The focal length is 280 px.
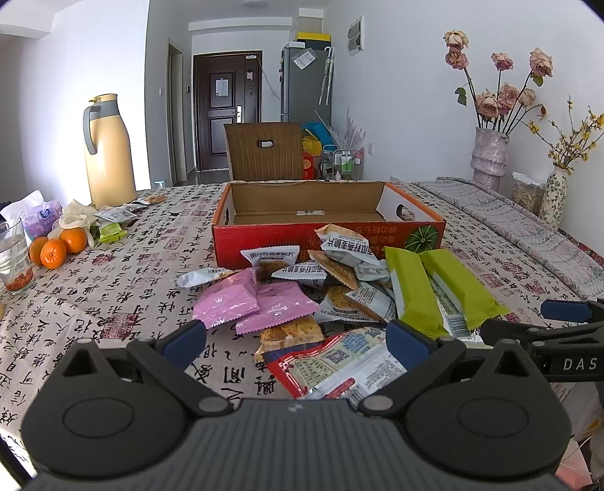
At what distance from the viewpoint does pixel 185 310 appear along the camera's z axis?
0.297m

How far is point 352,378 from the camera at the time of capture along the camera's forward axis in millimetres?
183

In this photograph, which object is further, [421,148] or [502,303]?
[421,148]

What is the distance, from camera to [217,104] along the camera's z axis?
165.19 inches

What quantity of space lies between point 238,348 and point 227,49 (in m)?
5.019

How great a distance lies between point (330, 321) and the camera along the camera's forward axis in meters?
0.291

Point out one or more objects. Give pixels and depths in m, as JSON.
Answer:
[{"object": "cream thermos jug", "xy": [109, 151], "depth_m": 0.571}, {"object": "bench", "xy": [124, 272], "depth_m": 0.361}, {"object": "red-and-white packet", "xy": [332, 363], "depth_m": 0.196}, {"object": "open red box", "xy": [277, 235], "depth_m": 0.344}]

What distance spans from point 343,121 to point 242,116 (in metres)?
2.460

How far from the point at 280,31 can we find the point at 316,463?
5.210 metres

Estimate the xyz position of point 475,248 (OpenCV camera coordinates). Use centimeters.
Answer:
(33.6, -0.8, 45.6)

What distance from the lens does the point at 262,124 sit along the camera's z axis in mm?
1281

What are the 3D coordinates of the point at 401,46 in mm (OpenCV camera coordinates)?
(644, -1268, 1308)

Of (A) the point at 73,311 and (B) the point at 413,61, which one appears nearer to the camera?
(A) the point at 73,311

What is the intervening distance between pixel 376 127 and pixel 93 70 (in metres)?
2.836

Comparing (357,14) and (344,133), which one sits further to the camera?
(344,133)

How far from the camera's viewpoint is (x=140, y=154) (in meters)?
2.419

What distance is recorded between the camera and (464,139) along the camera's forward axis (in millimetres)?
1002

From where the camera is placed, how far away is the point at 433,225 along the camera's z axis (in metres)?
0.368
